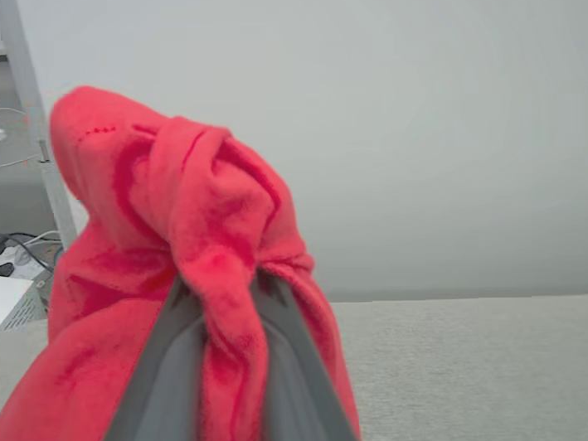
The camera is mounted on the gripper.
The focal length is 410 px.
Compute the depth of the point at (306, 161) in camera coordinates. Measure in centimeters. I'd say 56.0 cm.
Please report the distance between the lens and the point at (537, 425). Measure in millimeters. It's 349 mm away.
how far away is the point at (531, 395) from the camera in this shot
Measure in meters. It's 0.373 m away.
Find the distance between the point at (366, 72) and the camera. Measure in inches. 19.7 in, roughly.
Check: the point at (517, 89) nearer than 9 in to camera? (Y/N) N
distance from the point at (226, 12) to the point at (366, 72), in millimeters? Around 177 mm, point to point.
